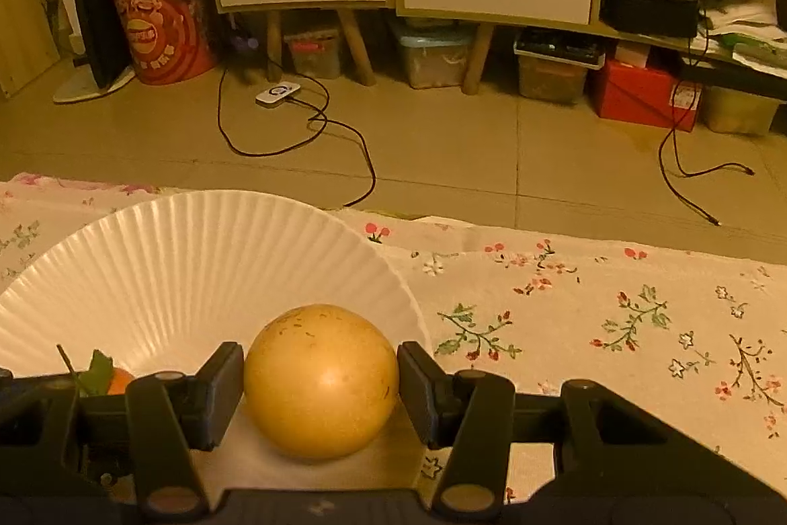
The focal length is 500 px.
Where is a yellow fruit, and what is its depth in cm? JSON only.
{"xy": [321, 368], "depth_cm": 13.0}
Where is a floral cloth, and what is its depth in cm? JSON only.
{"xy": [511, 296], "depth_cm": 23.4}
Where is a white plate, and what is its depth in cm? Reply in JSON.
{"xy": [160, 280], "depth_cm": 24.6}
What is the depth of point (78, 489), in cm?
5.4
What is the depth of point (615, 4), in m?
0.727
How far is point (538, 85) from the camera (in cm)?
93.9
